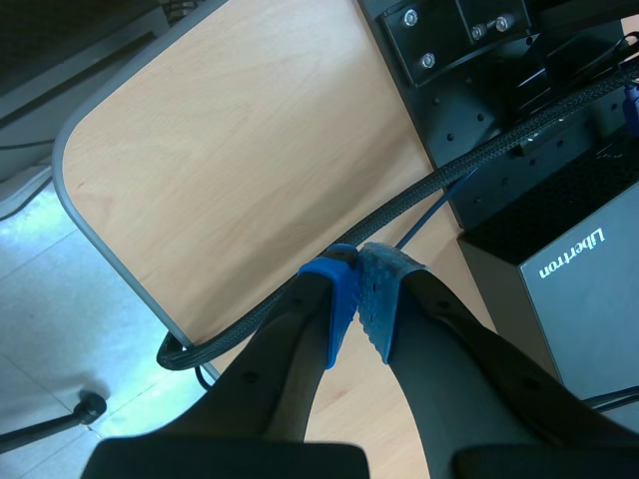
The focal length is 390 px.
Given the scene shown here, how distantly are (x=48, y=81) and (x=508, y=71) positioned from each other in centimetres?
45.5

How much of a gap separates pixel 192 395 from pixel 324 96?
1160 mm

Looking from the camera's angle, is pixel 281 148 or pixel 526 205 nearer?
pixel 281 148

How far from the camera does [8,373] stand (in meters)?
1.072

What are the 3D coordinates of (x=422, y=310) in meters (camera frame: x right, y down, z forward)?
(0.023, 0.015, 0.091)

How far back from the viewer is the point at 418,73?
0.908 ft

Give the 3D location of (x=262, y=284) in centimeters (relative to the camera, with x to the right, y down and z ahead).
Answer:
(-4.7, 2.9, 30.6)

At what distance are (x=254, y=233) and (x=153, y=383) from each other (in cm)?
106.9

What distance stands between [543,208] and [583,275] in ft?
0.194

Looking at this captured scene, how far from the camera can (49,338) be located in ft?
3.506

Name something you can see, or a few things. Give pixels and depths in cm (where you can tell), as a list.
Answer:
- black box (559, 289): 28.7 cm
- braided black cable (469, 165)

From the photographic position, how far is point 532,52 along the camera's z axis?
0.820 feet

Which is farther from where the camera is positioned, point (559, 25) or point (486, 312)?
point (486, 312)

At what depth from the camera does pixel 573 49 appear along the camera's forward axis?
0.819ft

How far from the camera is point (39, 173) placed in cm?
93.7

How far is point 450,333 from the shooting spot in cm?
8.1

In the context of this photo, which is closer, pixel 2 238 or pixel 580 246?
pixel 580 246

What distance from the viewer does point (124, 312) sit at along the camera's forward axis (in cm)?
108.9
